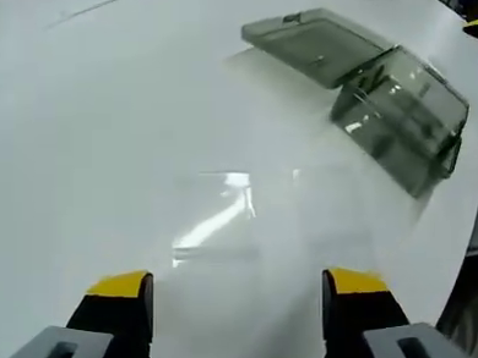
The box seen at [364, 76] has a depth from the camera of 217 millimeters.
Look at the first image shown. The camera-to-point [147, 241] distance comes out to 148 millimeters.
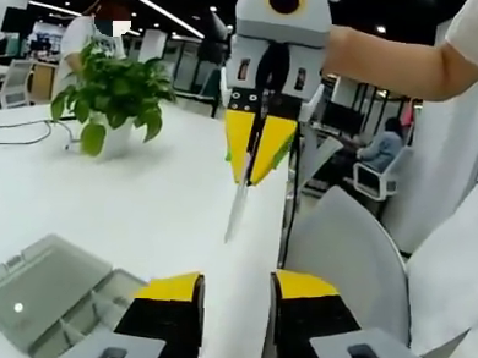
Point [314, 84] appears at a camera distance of 178 millimeters.
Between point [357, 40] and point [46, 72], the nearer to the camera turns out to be point [357, 40].
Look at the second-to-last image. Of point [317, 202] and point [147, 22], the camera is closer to point [317, 202].
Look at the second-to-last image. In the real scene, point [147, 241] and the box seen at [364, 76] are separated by 236 millimeters, point to point.
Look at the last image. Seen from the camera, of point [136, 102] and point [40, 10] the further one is point [40, 10].
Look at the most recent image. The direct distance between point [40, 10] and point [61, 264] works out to 5973 millimeters.
